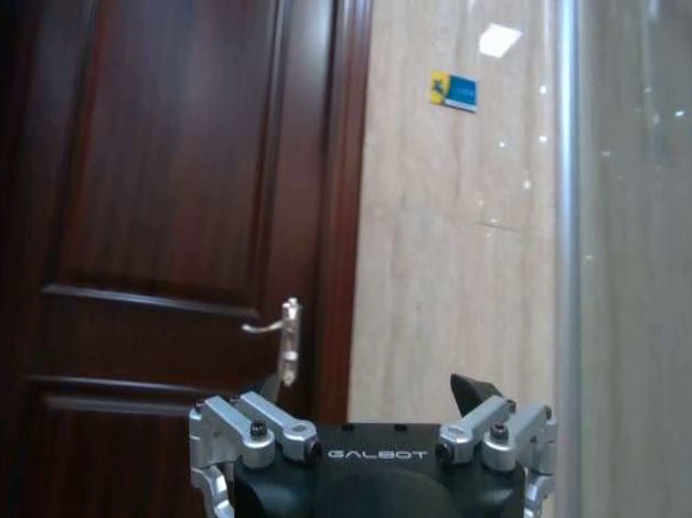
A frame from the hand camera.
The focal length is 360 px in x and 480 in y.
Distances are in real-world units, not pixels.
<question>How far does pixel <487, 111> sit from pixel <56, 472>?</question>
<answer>About 1079 mm apart.</answer>
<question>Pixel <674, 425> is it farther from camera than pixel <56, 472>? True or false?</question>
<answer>true</answer>
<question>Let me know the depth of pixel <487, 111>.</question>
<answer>About 856 mm.</answer>
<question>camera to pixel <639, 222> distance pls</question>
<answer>Roughly 910 mm.</answer>
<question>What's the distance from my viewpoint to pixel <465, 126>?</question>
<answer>About 838 mm.</answer>
